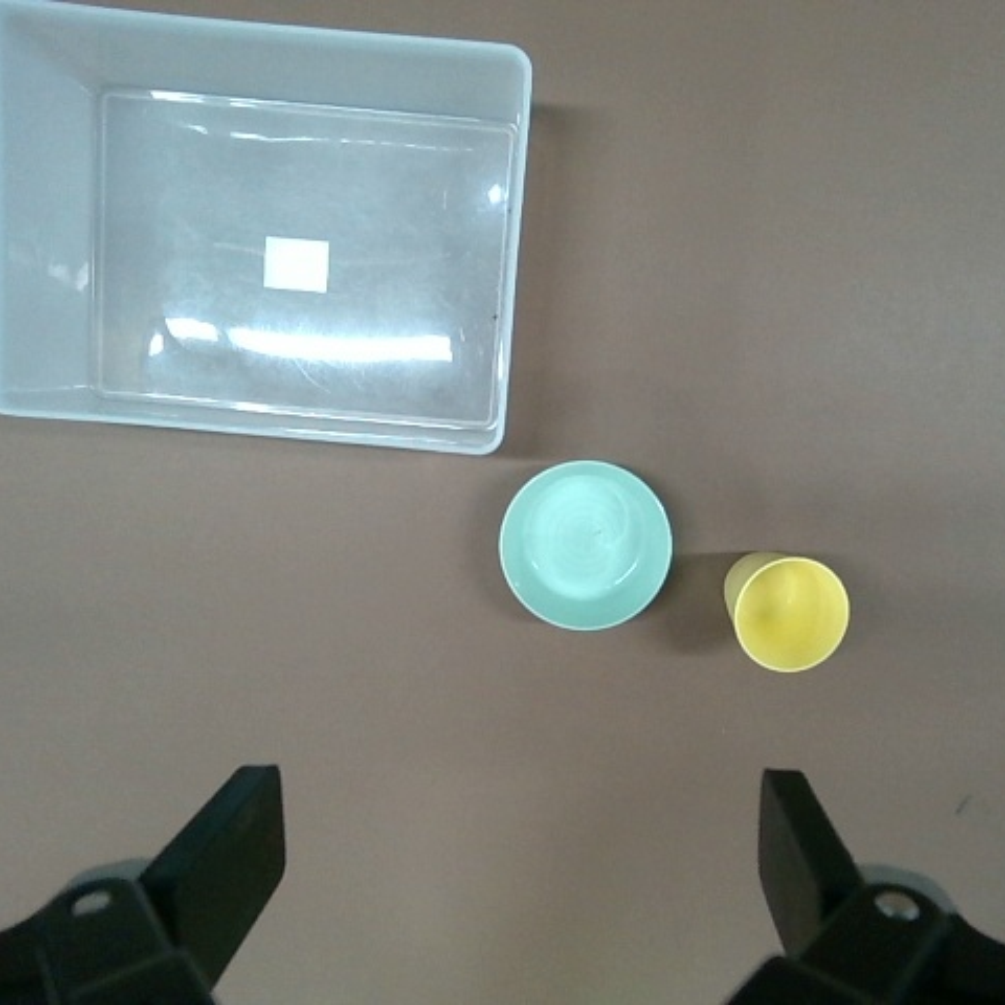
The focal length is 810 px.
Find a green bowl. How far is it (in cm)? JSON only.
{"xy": [587, 534], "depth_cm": 60.7}
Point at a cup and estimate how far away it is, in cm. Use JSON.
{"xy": [786, 601], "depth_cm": 55.7}
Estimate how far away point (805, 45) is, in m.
0.568
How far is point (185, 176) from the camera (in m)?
0.570
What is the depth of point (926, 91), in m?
0.574
